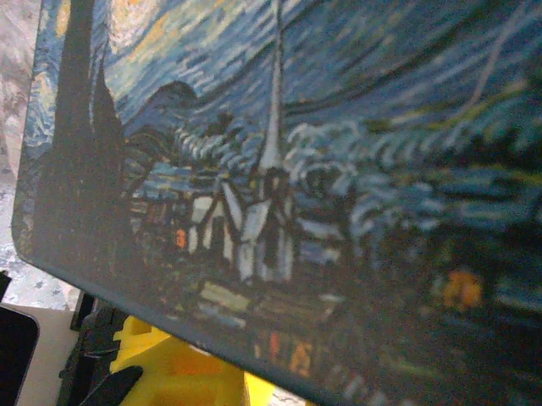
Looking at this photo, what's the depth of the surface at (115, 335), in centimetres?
13.6 cm.
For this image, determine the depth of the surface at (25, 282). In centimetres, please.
57.3 cm.
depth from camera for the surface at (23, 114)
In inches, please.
15.2 in.
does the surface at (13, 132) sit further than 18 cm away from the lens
Yes.
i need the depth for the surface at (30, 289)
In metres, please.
0.579 m.
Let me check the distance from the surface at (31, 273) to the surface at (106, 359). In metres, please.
0.569 m.
